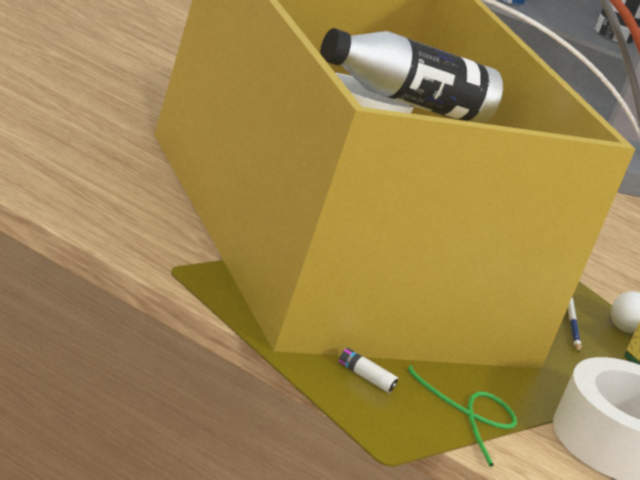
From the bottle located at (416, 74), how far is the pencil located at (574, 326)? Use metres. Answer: approx. 0.29 m
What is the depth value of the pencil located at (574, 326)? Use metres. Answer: approx. 1.52 m
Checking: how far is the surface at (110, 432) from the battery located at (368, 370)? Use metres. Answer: approx. 1.19 m
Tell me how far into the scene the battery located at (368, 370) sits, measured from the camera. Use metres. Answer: approx. 1.32 m
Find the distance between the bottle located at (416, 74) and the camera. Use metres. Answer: approx. 1.42 m
